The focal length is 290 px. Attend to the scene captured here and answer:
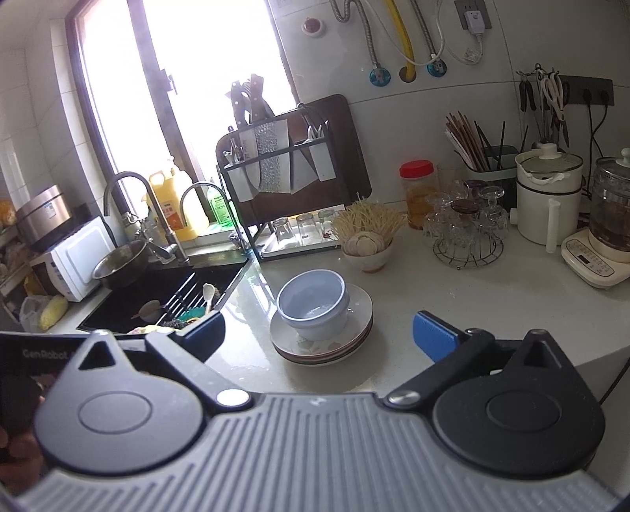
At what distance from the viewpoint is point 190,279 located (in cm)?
91.8

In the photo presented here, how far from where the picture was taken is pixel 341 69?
0.68 metres

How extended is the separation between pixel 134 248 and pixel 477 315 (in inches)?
50.07

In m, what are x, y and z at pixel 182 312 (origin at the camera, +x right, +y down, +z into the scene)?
(-0.445, 0.232, 0.848)

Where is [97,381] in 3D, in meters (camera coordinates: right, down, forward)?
(-0.053, 0.034, 0.048)

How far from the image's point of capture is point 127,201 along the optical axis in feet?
4.08

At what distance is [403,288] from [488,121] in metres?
0.52

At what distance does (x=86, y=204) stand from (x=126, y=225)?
0.30m

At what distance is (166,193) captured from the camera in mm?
986

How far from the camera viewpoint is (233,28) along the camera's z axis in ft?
2.44

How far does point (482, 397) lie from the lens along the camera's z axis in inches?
1.97

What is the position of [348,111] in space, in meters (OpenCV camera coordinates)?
(0.076, -0.342, 0.718)

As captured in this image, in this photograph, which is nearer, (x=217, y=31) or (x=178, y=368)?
(x=178, y=368)

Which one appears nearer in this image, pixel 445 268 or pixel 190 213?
pixel 445 268

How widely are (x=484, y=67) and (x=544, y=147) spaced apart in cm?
28.8

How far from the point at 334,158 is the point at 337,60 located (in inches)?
11.34

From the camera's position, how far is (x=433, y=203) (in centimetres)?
57.3

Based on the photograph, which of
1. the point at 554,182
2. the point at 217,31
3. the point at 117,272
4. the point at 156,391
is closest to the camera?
the point at 156,391

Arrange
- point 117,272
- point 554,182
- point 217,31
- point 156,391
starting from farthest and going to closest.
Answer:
point 117,272
point 217,31
point 554,182
point 156,391

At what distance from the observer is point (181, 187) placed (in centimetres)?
101.3

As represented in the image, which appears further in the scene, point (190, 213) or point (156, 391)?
point (190, 213)

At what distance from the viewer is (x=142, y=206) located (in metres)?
1.15

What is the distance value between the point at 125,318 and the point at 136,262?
0.883 feet
